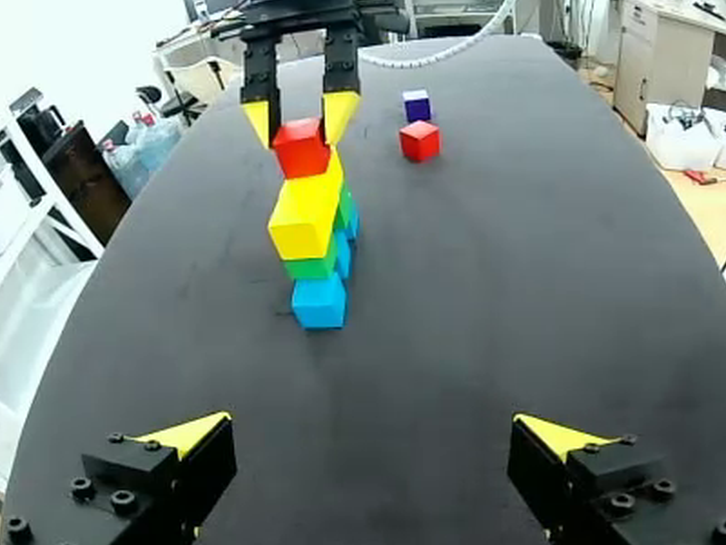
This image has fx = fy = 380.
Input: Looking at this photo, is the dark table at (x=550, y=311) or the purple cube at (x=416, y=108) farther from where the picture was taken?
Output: The purple cube
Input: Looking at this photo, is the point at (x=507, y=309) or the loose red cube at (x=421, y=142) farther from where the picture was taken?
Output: The loose red cube at (x=421, y=142)
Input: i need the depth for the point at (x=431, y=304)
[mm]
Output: ~275 millimetres
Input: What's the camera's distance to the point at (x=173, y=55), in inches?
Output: ~100.0 inches
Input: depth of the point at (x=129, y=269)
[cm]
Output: ~38.2 centimetres
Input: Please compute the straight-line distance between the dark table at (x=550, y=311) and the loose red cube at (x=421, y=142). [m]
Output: ~0.219 metres
